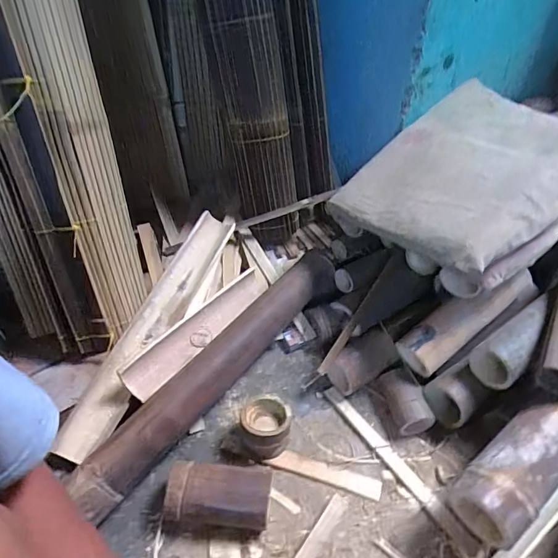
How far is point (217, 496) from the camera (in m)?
0.54
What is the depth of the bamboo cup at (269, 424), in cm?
63.9
